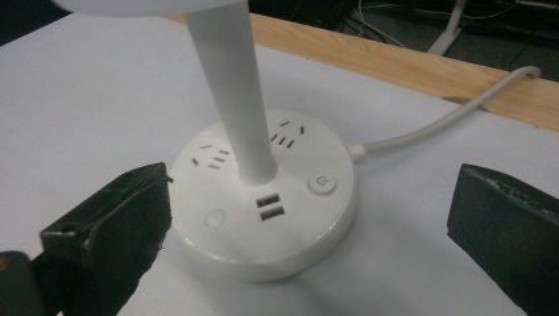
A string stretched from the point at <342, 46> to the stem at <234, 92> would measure 0.273m.
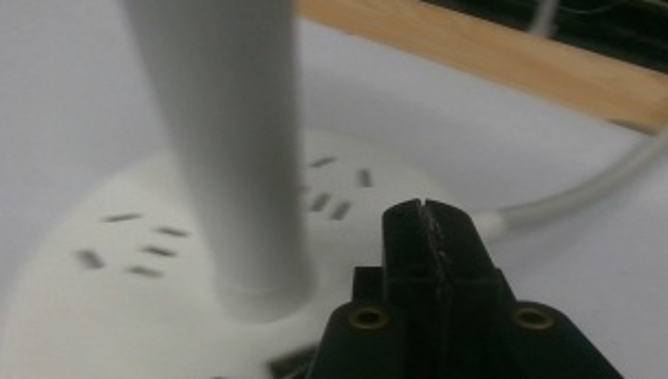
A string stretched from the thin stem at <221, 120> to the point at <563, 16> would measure 1.878m.
